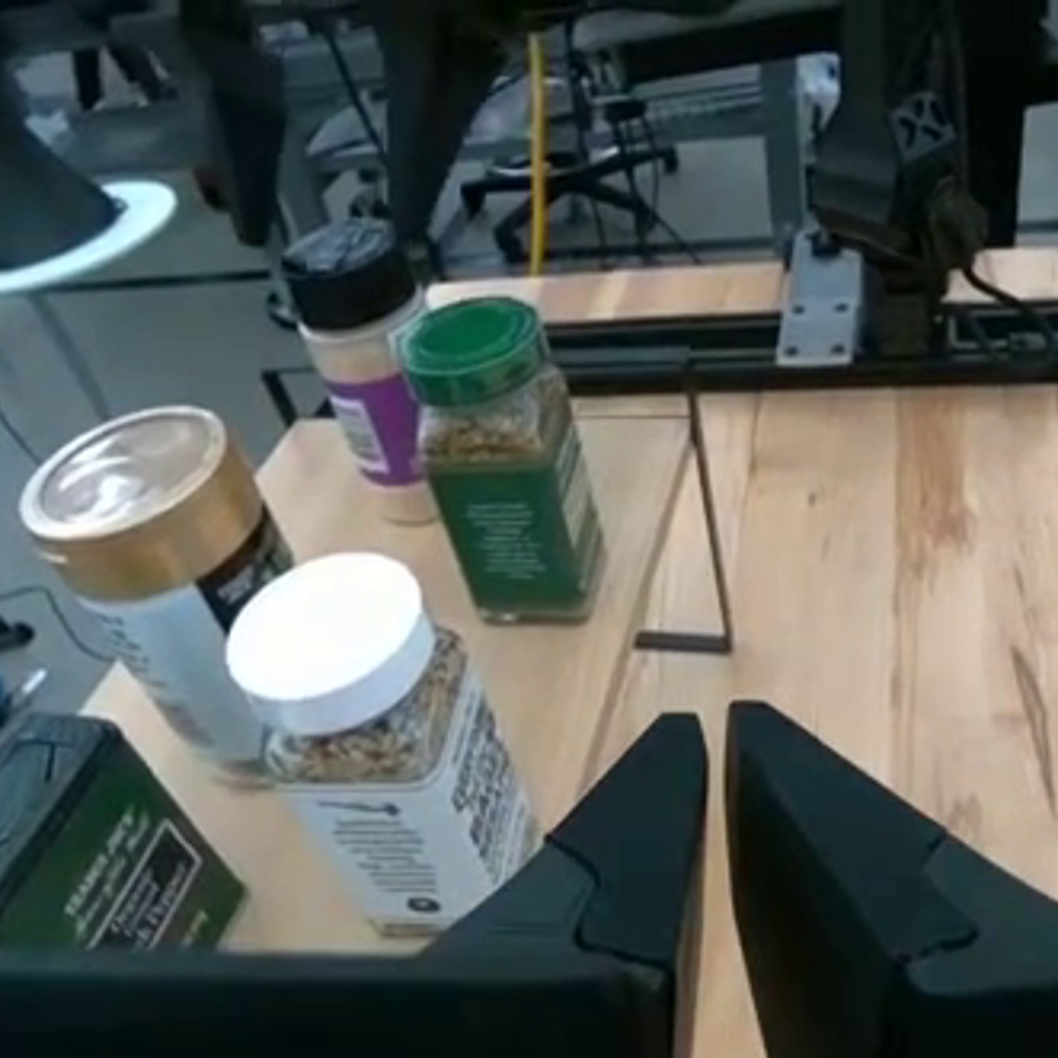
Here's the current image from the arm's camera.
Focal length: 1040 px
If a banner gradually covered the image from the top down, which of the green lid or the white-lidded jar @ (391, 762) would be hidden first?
the green lid

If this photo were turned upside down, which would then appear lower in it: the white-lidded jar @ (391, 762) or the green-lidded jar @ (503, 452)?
the green-lidded jar

